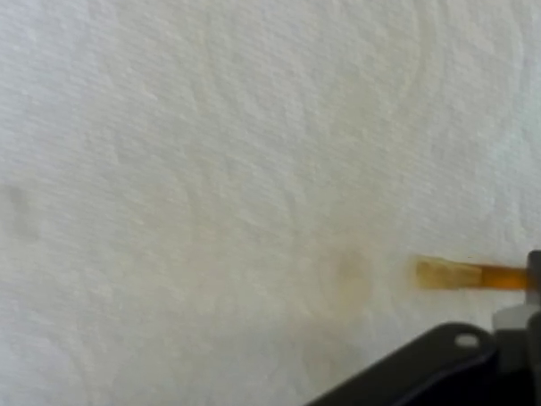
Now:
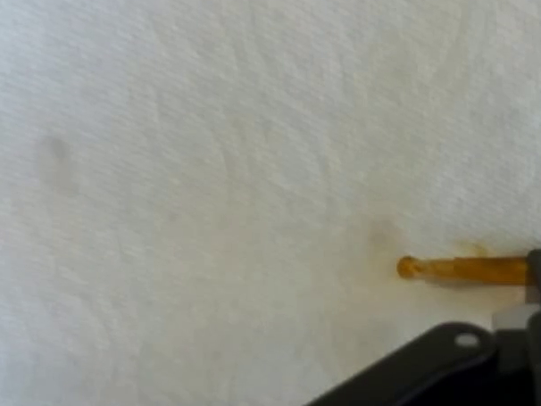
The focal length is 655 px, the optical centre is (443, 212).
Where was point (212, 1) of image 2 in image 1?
[167, 44]
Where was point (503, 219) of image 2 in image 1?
[465, 245]
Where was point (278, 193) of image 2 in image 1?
[245, 229]
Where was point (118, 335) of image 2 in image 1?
[90, 371]
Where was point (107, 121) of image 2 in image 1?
[65, 165]
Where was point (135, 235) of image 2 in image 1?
[101, 275]
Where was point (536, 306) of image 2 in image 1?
on the gripper
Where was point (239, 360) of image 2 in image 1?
[214, 387]
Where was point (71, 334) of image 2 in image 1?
[42, 372]
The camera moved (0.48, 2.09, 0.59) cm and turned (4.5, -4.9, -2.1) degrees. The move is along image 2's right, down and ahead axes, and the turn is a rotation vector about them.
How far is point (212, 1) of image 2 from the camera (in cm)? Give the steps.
Match in image 1: (167, 44)
Lens distortion: small
Corrected for the turn = (167, 44) rotated by (-4.5, 4.9, 2.1) degrees = (240, 94)
Shift in y = 94 - 1 = 93 px
Pixels from centre = 94 - 212 = -118 px
Depth = (focal length * move down - pixels from centre * move ahead) / shift = (655 * 2.09 - (-118) * 0.59) / 93 = (1368.95 - (-69.62)) / 93 = 1438.57 / 93 = 15.5 cm
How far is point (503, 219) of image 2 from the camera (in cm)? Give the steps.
Match in image 1: (465, 245)
Lens distortion: small
Corrected for the turn = (465, 245) rotated by (-4.5, 4.9, 2.1) degrees = (520, 299)
Shift in y = 299 - 219 = 80 px
Pixels from centre = 299 - 212 = 87 px
Depth = (focal length * move down - pixels from centre * move ahead) / shift = (655 * 2.09 - 87 * 0.59) / 80 = (1368.95 - 51.33) / 80 = 1317.62 / 80 = 16.5 cm
